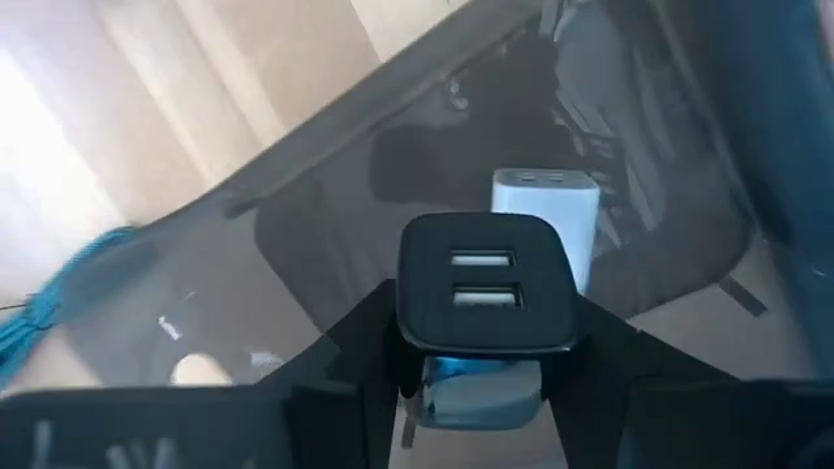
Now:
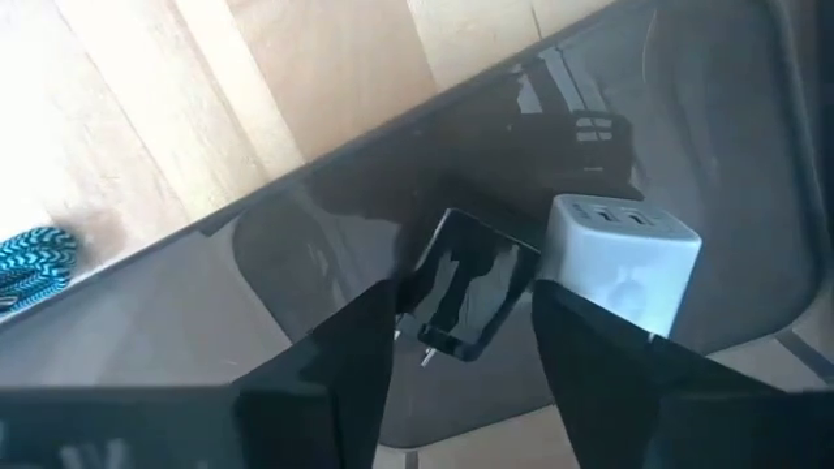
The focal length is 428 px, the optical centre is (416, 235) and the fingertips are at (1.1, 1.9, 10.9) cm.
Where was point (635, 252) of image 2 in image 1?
[547, 199]
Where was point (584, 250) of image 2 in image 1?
[510, 202]
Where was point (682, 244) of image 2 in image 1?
[582, 191]
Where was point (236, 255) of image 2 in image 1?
[258, 241]
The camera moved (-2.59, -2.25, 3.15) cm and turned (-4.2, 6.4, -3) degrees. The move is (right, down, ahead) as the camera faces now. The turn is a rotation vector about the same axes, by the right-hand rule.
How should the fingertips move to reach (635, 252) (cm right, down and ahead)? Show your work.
Same point in image 1: (547, 199)
Lens distortion: small
Without the rotation = (547, 199) rotated by (4.2, -6.4, 3) degrees = (500, 174)
Shift in x = 500 − 635 = -135 px
Pixels from centre = 500 − 416 = 84 px
Depth = (focal length × move right − pixels from centre × move ahead) ÷ shift = (428 × (-2.59) − 84 × 3.15) ÷ (-135) = (-1108.52 − 264.6) ÷ (-135) = -1373.12 ÷ (-135) = 10.2 cm
Right of the camera = (x − centre x) × depth ÷ focal length = (635 − 416) × 10.2 ÷ 428 = 5.2 cm
Down from the camera = (y − centre y) × depth ÷ focal length = (252 − 235) × 10.2 ÷ 428 = 0.4 cm
Offset = (right, down, depth) − fingertips = (5.2, 0.4, 10.2) − (1.1, 1.9, 10.9) = (4.1, -1.5, -0.7) cm
Would closing now pinch that exact spot? maybe
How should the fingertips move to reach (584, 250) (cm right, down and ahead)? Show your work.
Same point in image 1: (510, 202)
Lens distortion: small
Without the rotation = (510, 202) rotated by (4.2, -6.4, 3) degrees = (464, 175)
Shift in x = 464 − 584 = -120 px
Pixels from centre = 464 − 416 = 48 px
Depth = (focal length × move right − pixels from centre × move ahead) ÷ shift = (428 × (-2.59) − 48 × 3.15) ÷ (-120) = (-1108.52 − 151.2) ÷ (-120) = -1259.72 ÷ (-120) = 10.5 cm
Right of the camera = (x − centre x) × depth ÷ focal length = (584 − 416) × 10.5 ÷ 428 = 4.1 cm
Down from the camera = (y − centre y) × depth ÷ focal length = (250 − 235) × 10.5 ÷ 428 = 0.4 cm
Offset = (right, down, depth) − fingertips = (4.1, 0.4, 10.5) − (1.1, 1.9, 10.9) = (3.0, -1.5, -0.4) cm
Would closing now pinch that exact spot? maybe
